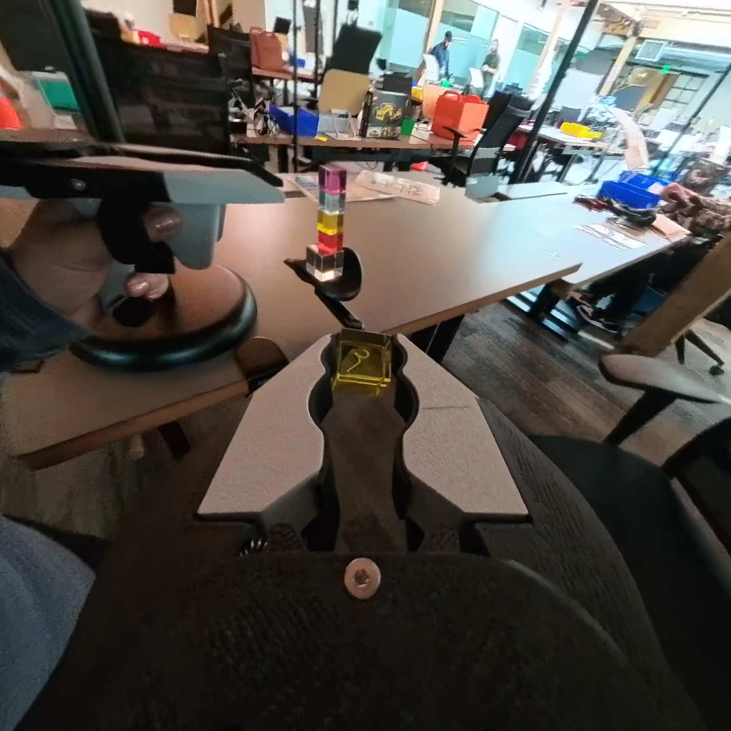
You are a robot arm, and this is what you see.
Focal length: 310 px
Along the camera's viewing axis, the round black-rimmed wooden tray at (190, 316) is 42 cm out.
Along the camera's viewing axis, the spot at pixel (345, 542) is 104 cm out.
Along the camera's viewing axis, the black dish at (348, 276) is 44 cm out.
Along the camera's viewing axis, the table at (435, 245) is 79 cm out.
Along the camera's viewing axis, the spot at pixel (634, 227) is 147 cm out.
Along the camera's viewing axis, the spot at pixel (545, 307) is 214 cm out.
